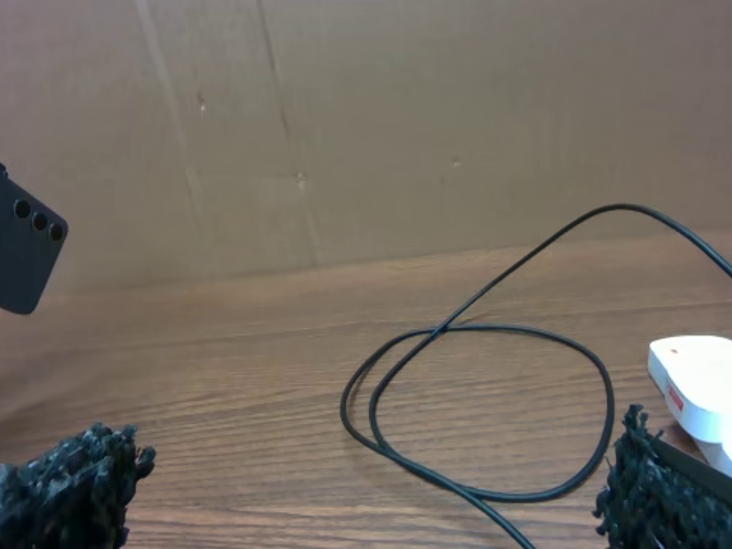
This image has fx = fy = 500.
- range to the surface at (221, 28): 557 millimetres
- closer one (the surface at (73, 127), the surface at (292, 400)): the surface at (292, 400)
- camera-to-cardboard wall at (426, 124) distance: 571 millimetres
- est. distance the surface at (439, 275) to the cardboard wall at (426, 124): 176 millimetres
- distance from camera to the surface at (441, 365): 421 millimetres
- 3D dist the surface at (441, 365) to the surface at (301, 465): 144 millimetres
